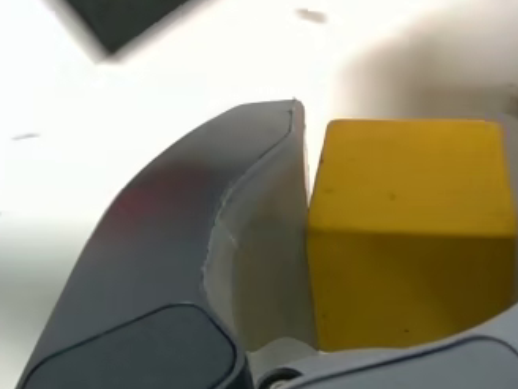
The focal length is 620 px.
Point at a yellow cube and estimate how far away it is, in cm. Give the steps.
Location: (412, 236)
Opposite edges: (308, 234), (517, 234)
Size in the image = 517 − 308 = 209 px
Real size ≈ 3.7 cm
Depth = focal length × real size ÷ size in the image = 620 × 3.7 ÷ 209 = 11.0 cm
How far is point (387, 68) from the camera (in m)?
0.193
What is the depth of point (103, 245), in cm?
8.7
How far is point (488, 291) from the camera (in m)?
0.115
